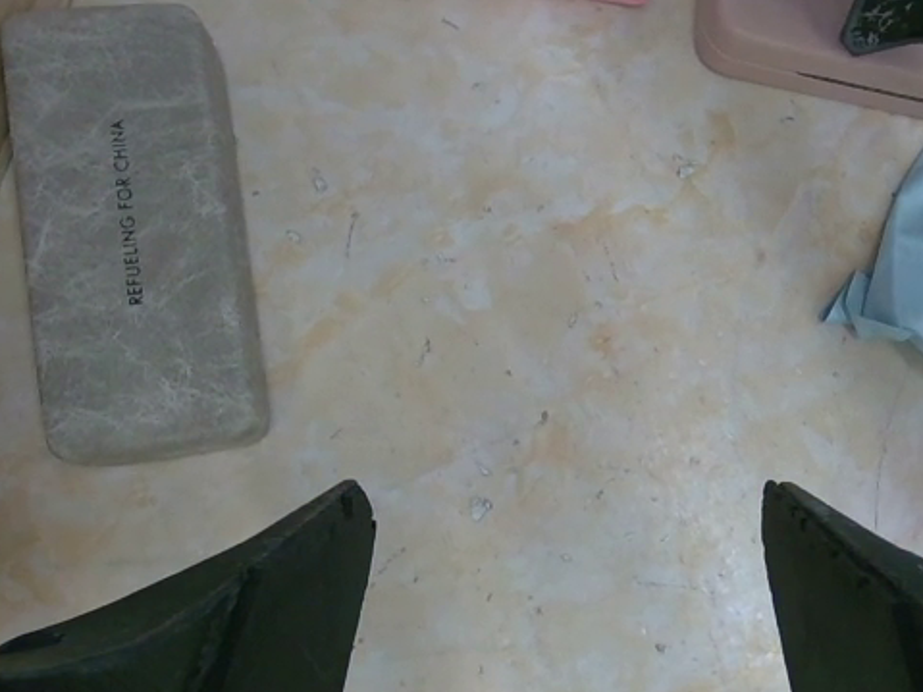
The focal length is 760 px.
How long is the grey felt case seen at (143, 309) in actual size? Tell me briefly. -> Roughly 16.0 cm.
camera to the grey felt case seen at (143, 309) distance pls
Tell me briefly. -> Estimated at 25.0 cm.
